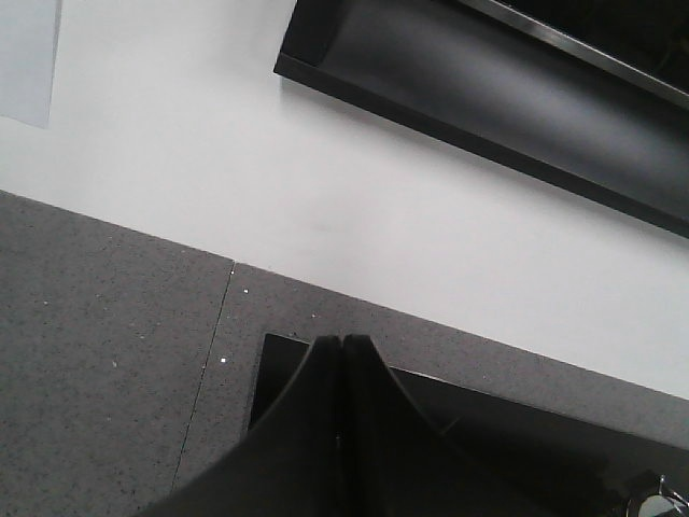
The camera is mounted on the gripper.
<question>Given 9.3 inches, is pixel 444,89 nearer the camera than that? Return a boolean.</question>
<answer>False</answer>
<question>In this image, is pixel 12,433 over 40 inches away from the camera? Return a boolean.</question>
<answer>False</answer>
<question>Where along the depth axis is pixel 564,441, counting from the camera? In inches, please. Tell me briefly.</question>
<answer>Maybe 27.5 inches.</answer>
